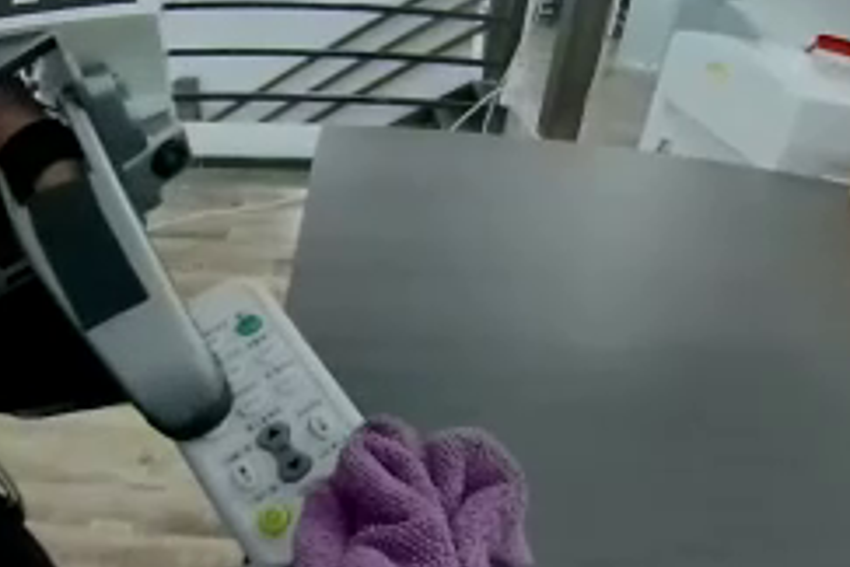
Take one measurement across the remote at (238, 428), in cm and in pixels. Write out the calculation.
Real size ≈ 4.7 cm
Edge pixels: (187, 461), (326, 373)
Size in the image = √((326 − 187)² + (461 − 373)²) = 165 px
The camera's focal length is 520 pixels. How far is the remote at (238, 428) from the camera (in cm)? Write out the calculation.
Depth = focal length × real size ÷ size in the image = 520 × 4.7 ÷ 165 = 14.8 cm
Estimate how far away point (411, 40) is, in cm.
249.7
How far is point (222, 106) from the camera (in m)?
2.458
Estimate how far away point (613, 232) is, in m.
0.336
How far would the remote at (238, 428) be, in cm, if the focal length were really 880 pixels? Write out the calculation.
Depth = focal length × real size ÷ size in the image = 880 × 4.7 ÷ 165 = 25.1 cm
